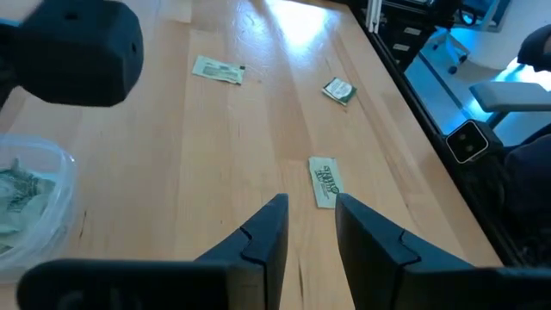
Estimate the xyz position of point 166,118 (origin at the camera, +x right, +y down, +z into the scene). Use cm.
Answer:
(-11.5, -4.1, 28.6)

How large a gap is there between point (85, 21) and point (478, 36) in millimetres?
2781

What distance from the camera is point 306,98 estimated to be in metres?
0.37

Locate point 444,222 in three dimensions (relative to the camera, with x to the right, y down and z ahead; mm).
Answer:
(181, 70, 300)

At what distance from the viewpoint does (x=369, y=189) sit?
0.30 m

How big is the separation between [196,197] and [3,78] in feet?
0.49

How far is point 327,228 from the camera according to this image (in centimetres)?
25.7

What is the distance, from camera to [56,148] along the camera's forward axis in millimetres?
184

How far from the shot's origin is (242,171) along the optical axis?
0.889 ft

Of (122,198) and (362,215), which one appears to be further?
(122,198)

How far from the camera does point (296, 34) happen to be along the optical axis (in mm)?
469

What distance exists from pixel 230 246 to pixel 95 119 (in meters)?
0.26

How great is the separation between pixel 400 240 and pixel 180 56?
35.8 cm

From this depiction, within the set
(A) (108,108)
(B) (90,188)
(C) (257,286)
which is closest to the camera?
(C) (257,286)

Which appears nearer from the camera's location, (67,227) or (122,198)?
(67,227)

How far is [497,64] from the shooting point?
2.19 meters

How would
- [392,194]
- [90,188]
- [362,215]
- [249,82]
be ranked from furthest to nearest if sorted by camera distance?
[249,82] > [392,194] > [90,188] > [362,215]

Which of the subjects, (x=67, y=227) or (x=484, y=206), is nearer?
(x=67, y=227)

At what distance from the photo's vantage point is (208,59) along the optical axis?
0.36 meters

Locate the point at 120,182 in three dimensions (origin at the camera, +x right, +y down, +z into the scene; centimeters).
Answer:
(-13.2, 2.0, 23.1)

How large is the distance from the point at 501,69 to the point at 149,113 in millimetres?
2802

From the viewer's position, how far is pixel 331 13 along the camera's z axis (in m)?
0.57

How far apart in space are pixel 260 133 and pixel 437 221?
21.5 centimetres
